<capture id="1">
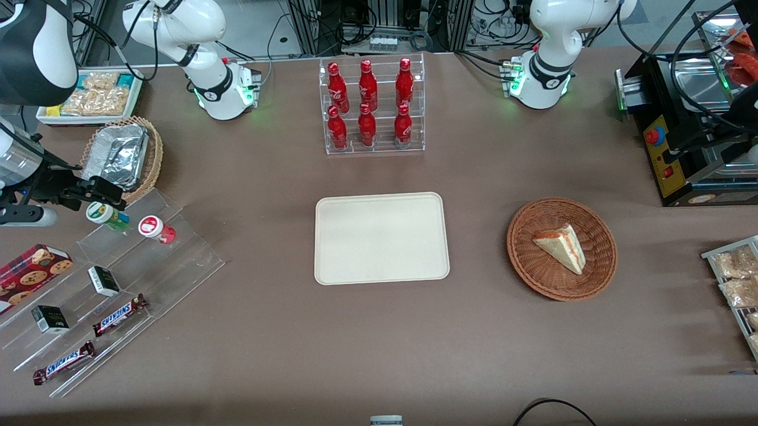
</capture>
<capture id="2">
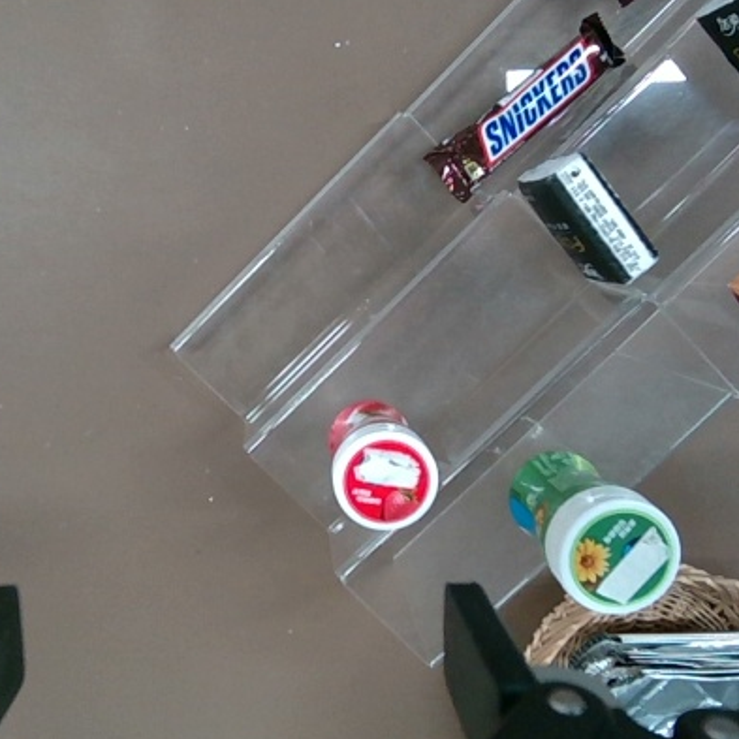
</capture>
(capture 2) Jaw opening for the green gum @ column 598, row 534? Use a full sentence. The span of the green gum @ column 598, row 534 from edge to edge is 5.1 cm.
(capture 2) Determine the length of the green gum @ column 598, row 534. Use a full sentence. The longest side of the green gum @ column 598, row 534 is approximately 8.9 cm.
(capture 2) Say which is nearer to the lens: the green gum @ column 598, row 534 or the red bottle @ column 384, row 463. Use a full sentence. Out of the green gum @ column 598, row 534 and the red bottle @ column 384, row 463, closest to the camera is the green gum.
